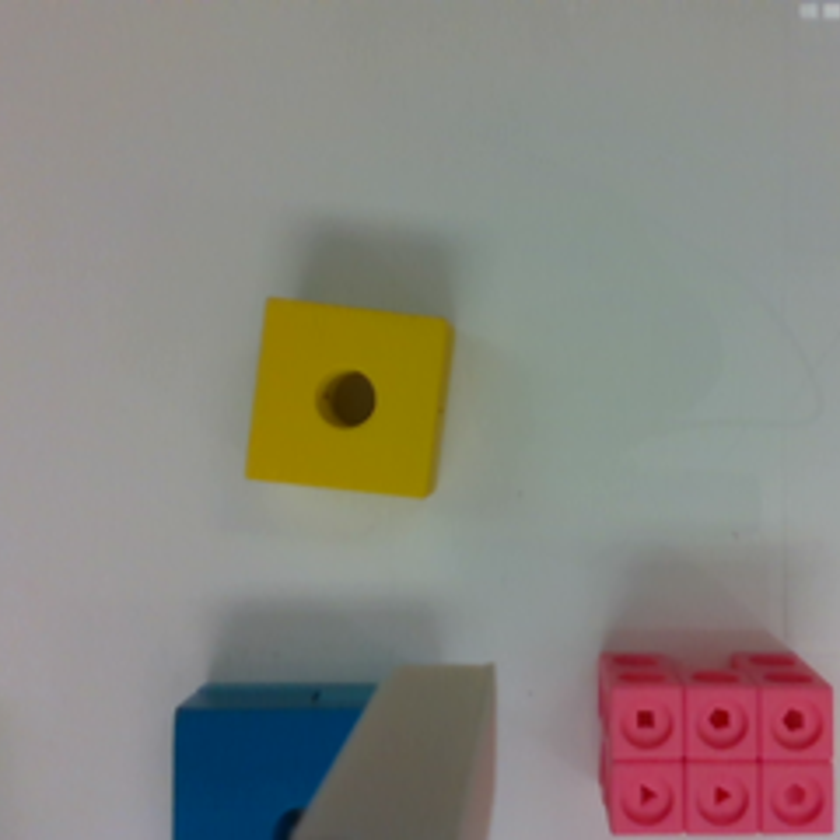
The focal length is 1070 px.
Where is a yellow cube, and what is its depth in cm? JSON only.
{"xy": [355, 379], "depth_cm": 30.1}
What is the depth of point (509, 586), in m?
0.311
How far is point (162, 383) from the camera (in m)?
0.310
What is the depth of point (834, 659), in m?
0.312
